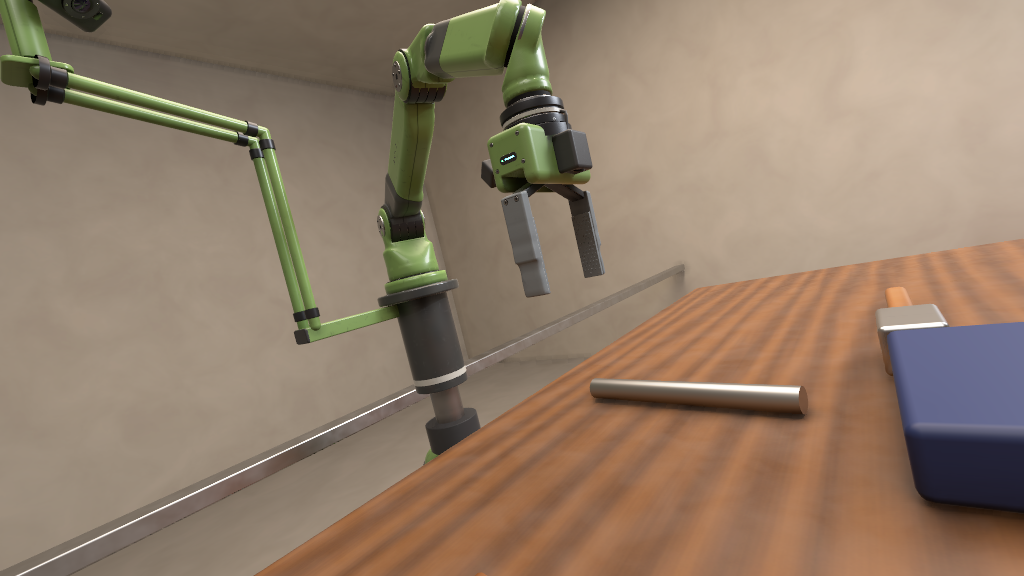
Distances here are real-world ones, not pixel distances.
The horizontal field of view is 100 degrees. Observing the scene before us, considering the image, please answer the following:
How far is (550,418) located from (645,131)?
10.215 feet

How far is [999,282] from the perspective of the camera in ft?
2.132

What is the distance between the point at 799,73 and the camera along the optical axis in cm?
259.3

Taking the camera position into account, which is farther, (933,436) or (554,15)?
(554,15)

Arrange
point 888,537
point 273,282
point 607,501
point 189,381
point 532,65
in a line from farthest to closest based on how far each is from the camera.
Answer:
point 273,282 > point 189,381 > point 532,65 > point 607,501 > point 888,537

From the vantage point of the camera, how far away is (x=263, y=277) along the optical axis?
3361 millimetres

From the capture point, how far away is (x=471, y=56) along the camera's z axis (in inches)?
17.80

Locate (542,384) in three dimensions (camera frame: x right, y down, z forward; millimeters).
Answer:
(237, 750, 3376)

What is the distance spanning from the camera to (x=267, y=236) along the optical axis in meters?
3.431

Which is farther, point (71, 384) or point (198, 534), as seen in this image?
point (71, 384)

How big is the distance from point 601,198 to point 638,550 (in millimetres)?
3421

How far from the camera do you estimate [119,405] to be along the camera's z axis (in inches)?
103.59

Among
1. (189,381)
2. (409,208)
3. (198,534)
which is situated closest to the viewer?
(409,208)

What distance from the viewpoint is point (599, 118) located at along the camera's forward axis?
3.403 metres

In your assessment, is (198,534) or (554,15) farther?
(554,15)

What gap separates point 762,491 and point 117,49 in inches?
165.08

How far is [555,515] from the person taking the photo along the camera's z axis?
338mm

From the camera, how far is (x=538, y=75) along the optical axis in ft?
1.333

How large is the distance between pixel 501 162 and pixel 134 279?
3387mm

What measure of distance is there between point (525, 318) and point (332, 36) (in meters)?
2.846

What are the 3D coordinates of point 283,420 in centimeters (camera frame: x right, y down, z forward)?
(-174.1, 101.0, 331.0)

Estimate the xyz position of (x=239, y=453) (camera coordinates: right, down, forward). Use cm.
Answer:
(-192.0, 116.6, 306.1)

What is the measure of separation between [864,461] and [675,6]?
3.418 meters
